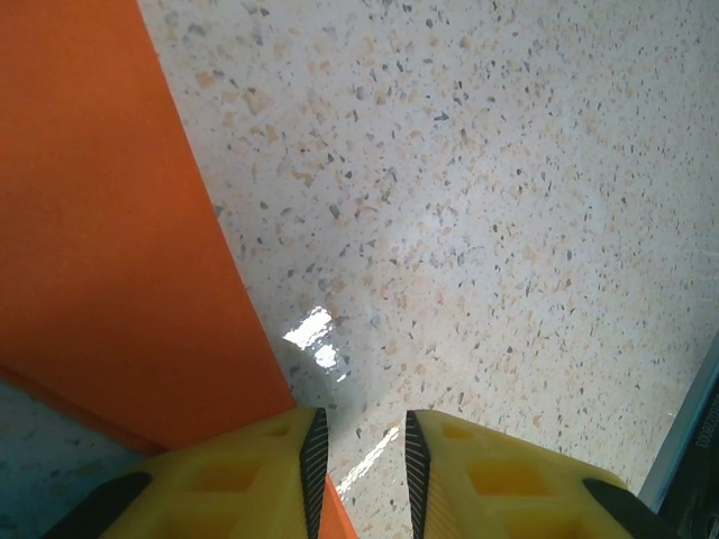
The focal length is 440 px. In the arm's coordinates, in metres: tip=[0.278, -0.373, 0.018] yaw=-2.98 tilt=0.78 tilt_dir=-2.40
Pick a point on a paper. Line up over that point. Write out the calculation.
Paper: at (114, 248)
Going straight down, the gripper lands at: (339, 415)
Offset right in the image ≈ -0.045 m
Offset up in the image ≈ 0.039 m
Image right, in the arm's axes = (cos(yaw), sin(yaw)) = (cos(-2.98), sin(-2.98)) = (-0.987, -0.161)
Image up, in the arm's axes = (-sin(yaw), cos(yaw)) = (0.161, -0.987)
Move = offset right * image right + offset up * image up = -0.045 * (-0.987, -0.161) + 0.039 * (0.161, -0.987) = (0.051, -0.031) m
Target = tip + move = (0.278, -0.373) + (0.051, -0.031) = (0.329, -0.404) m
Distance to move = sqrt(0.051^2 + (-0.031)^2) = 0.060 m
Already lined up (within 0.02 m)? 0.060 >= 0.02, so no
